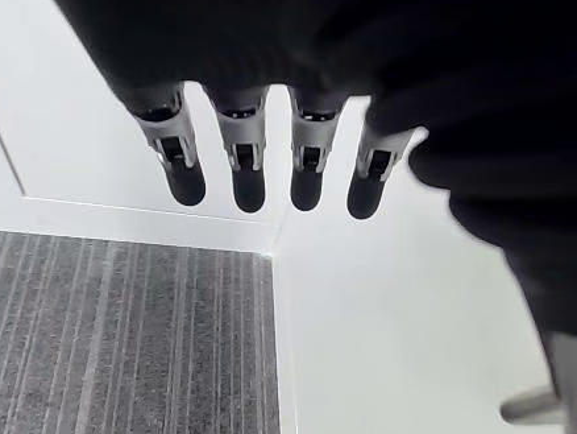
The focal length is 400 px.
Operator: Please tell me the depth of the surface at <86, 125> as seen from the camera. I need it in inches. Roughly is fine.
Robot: The depth of the surface at <86, 125> is 19 in.
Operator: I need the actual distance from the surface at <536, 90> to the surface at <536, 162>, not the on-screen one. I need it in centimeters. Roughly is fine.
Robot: Between the surface at <536, 90> and the surface at <536, 162>, the distance is 1 cm.
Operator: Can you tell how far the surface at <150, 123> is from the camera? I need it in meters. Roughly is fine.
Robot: The surface at <150, 123> is at a depth of 0.12 m.
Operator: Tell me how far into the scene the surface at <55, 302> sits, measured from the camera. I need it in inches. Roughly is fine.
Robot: The surface at <55, 302> sits 25 in from the camera.
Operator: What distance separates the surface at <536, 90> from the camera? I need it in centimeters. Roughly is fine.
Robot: From where the picture was taken, the surface at <536, 90> is about 6 cm away.
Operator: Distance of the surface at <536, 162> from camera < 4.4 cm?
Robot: no
